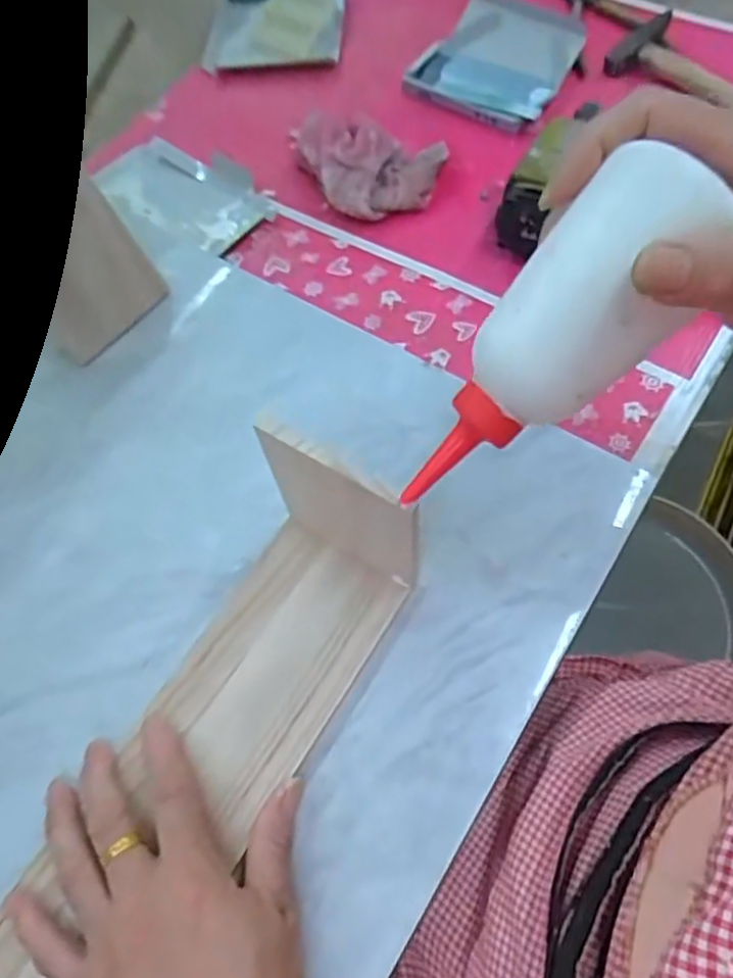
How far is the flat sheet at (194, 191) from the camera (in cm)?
58.0
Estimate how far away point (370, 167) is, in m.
0.528
